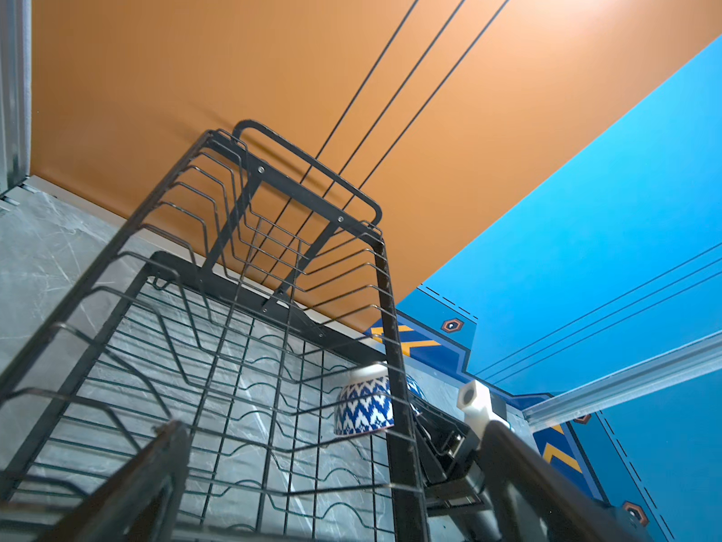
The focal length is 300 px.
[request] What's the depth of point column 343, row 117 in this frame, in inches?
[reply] 14.6
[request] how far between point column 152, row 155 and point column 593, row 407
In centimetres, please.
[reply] 105.8
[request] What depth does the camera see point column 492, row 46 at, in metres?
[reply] 0.333
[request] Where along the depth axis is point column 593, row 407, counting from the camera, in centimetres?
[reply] 80.6
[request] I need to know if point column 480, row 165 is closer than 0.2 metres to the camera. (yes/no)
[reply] no
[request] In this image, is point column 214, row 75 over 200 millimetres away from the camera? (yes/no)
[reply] yes
